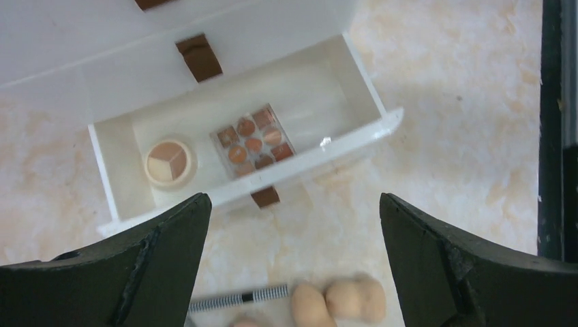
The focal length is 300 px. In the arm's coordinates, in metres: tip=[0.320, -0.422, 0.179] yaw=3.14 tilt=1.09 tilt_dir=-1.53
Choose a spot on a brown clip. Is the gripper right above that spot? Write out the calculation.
Brown clip: at (195, 50)
Spot straight below the gripper: (307, 216)
Error right in the image ≈ -0.068 m
Error up in the image ≈ 0.103 m
Image right, in the arm's axes = (cos(yaw), sin(yaw)) = (cos(3.14), sin(3.14)) = (-1.000, 0.002)
Image up, in the arm's axes = (-sin(yaw), cos(yaw)) = (-0.002, -1.000)
Move = error right · image right + error up · image up = -0.068 · (-1.000, 0.002) + 0.103 · (-0.002, -1.000) = (0.068, -0.103) m
Target = tip + move = (0.320, -0.422) + (0.068, -0.103) = (0.388, -0.525) m
Distance to move = √(0.068² + (-0.103)²) = 0.123 m
Lined up (within 0.02 m)? 0.123 ≥ 0.02, so no
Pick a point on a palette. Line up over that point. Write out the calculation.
Palette: at (251, 142)
Spot straight below the gripper: (307, 216)
Error right in the image ≈ -0.056 m
Error up in the image ≈ 0.073 m
Image right, in the arm's axes = (cos(yaw), sin(yaw)) = (cos(3.14), sin(3.14)) = (-1.000, 0.002)
Image up, in the arm's axes = (-sin(yaw), cos(yaw)) = (-0.002, -1.000)
Move = error right · image right + error up · image up = -0.056 · (-1.000, 0.002) + 0.073 · (-0.002, -1.000) = (0.056, -0.073) m
Target = tip + move = (0.320, -0.422) + (0.056, -0.073) = (0.376, -0.495) m
Distance to move = √(0.056² + (-0.073)²) = 0.092 m
Lined up to begin with (within 0.02 m)? 0.092 ≥ 0.02, so no
